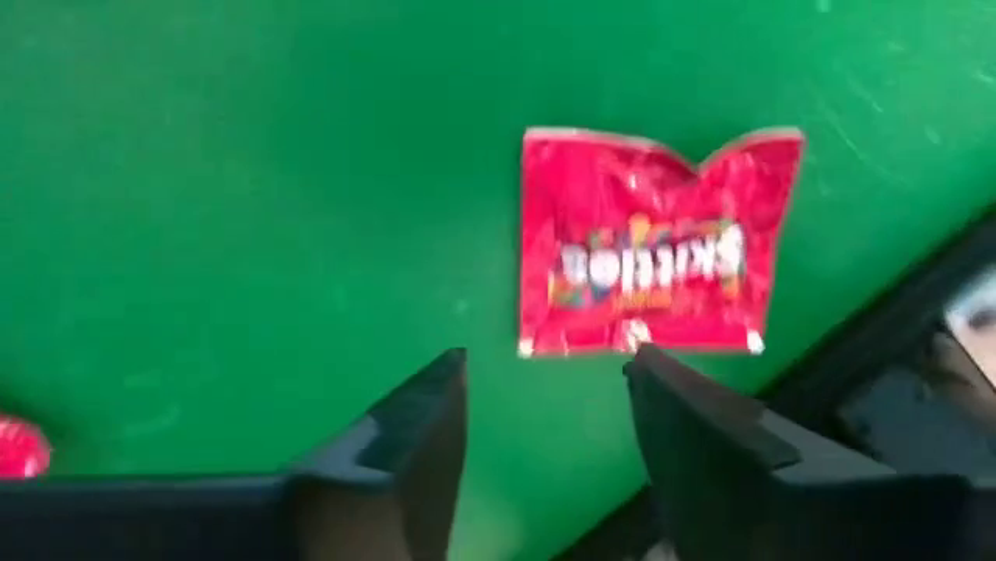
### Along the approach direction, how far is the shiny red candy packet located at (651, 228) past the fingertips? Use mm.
49

